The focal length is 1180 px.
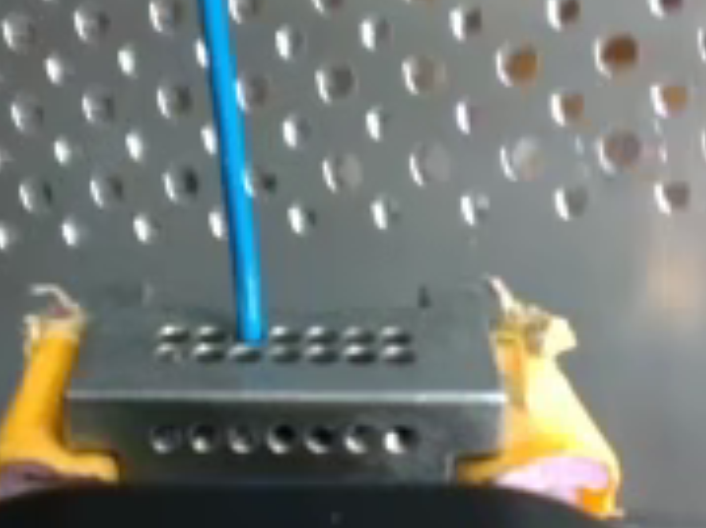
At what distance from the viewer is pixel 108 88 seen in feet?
0.922

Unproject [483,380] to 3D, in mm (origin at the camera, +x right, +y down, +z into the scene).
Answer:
(13, 12, 118)

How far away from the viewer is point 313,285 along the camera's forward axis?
0.891 feet

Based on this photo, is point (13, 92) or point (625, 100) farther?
point (13, 92)

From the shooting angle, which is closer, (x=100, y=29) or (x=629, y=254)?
(x=629, y=254)

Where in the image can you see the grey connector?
(274, 396)

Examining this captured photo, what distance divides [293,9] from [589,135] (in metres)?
0.071

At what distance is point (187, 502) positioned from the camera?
85 mm

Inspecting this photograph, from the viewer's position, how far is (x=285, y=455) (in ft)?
0.388

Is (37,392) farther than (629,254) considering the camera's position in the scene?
No

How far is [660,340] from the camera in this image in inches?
9.88

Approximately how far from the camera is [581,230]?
253 mm

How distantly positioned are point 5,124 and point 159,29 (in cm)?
4.8

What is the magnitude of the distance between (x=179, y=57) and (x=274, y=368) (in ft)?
0.557

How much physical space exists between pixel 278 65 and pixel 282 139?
0.017 m

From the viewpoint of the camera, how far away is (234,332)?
4.90 inches

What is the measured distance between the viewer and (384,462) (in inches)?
4.69

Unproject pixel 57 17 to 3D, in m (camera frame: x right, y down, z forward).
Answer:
(-0.071, -0.059, 0.283)
